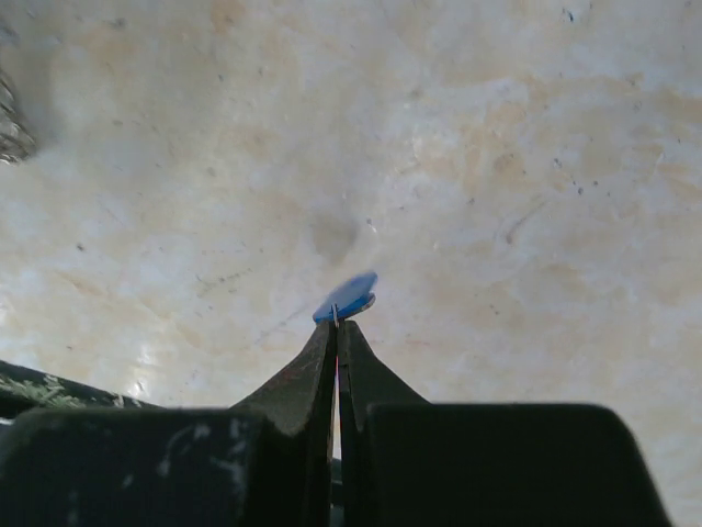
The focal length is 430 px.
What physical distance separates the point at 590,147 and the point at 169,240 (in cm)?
20.5

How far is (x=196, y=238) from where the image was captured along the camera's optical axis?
0.678ft

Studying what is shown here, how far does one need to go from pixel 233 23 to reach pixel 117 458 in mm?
177

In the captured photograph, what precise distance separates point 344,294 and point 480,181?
88mm

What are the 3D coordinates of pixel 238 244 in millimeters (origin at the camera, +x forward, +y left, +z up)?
(209, 55, 11)

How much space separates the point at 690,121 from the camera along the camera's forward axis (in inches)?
7.77

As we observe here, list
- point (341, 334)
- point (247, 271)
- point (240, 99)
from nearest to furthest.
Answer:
point (341, 334)
point (240, 99)
point (247, 271)

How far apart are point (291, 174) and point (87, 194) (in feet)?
0.305

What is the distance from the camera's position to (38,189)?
190 millimetres

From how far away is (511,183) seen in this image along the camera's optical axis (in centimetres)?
20.5

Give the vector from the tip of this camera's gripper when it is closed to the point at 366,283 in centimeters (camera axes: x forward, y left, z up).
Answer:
(7.6, -1.2, 1.1)

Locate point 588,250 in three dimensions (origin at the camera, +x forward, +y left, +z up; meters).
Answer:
(0.225, -0.125, 0.009)

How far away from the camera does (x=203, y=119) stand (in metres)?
0.182

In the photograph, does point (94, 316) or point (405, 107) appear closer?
point (405, 107)

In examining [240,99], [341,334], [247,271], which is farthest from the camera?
[247,271]

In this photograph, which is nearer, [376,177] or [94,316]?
[376,177]

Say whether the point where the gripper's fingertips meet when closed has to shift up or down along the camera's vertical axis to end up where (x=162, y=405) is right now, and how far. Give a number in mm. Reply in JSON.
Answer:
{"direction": "down", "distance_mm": 62}

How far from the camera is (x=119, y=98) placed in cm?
17.6

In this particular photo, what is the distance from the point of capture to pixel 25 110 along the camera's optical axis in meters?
0.176

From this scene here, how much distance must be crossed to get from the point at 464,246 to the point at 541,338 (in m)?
0.081

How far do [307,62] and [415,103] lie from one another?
0.159 feet

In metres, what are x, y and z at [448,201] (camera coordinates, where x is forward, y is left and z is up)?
(0.207, -0.047, 0.032)

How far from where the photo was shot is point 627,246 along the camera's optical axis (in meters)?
0.226

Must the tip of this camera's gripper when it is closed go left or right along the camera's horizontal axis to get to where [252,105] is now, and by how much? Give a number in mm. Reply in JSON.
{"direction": "left", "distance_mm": 38}

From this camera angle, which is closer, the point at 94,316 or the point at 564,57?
the point at 564,57

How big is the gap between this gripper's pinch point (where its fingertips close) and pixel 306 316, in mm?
85

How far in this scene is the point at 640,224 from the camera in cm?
22.0
